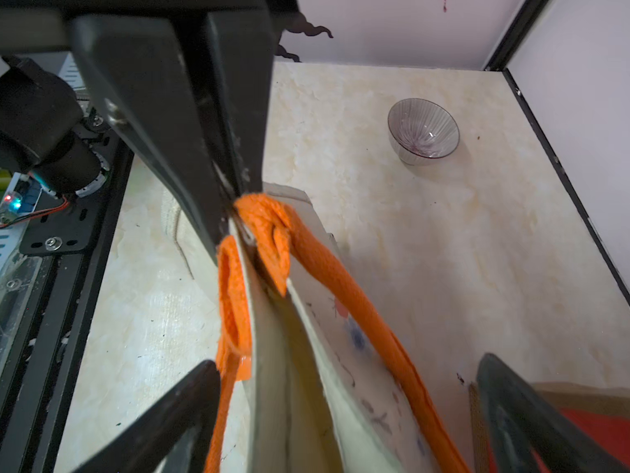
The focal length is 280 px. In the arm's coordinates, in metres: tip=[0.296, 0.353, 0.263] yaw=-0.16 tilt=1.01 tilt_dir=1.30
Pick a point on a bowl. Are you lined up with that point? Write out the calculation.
Bowl: pixel (422, 127)
Where the gripper would land, going straight down: (309, 387)
Error right in the image ~ 0.157 m
Error up in the image ~ 0.356 m
Image right, in the arm's axes = (cos(yaw), sin(yaw)) = (cos(-0.16), sin(-0.16)) = (0.987, -0.159)
Image up, in the arm's axes = (-sin(yaw), cos(yaw)) = (0.159, 0.987)
Move = error right * image right + error up * image up = 0.157 * (0.987, -0.159) + 0.356 * (0.159, 0.987) = (0.212, 0.326) m
New position = tip + move = (0.296, 0.353) + (0.212, 0.326) = (0.508, 0.679) m
Length of the move = sqrt(0.212**2 + 0.326**2) = 0.389 m
Lined up (within 0.02 m)? 0.389 >= 0.02, so no
